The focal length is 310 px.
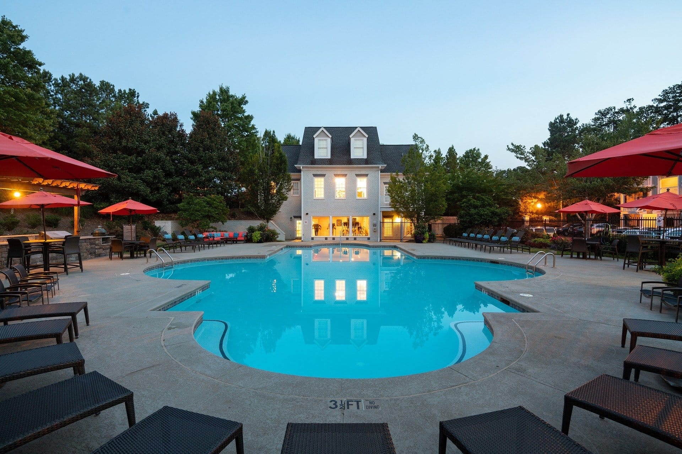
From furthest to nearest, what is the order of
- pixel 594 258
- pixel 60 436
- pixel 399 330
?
1. pixel 594 258
2. pixel 399 330
3. pixel 60 436

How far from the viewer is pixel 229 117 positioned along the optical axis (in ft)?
107

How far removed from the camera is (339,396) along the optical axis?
2982mm

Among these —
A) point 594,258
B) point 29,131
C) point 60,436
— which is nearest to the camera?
point 60,436

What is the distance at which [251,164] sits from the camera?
21.2 metres

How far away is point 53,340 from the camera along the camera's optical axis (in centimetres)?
434

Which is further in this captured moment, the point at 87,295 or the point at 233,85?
the point at 233,85

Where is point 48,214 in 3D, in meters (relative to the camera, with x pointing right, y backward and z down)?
(-19.93, -21.38, -0.86)

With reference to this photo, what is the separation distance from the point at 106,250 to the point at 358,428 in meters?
17.0

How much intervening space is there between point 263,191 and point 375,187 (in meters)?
8.23

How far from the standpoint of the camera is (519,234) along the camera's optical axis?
1547 cm

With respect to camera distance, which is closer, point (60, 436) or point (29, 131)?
point (60, 436)

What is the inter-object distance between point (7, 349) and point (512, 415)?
5.70m

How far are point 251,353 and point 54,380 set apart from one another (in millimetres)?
2507

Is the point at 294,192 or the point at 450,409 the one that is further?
the point at 294,192

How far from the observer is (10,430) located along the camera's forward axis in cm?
179

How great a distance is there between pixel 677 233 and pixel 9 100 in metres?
37.2

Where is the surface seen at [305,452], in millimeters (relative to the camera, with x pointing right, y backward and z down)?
(-190, -1673, 1204)

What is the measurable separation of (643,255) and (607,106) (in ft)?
149

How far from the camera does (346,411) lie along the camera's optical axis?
2.71 metres

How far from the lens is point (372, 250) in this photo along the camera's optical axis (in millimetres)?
18641

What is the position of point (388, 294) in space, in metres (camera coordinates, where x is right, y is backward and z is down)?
(1.36, -8.91, 1.91)

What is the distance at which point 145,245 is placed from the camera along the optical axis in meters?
13.8
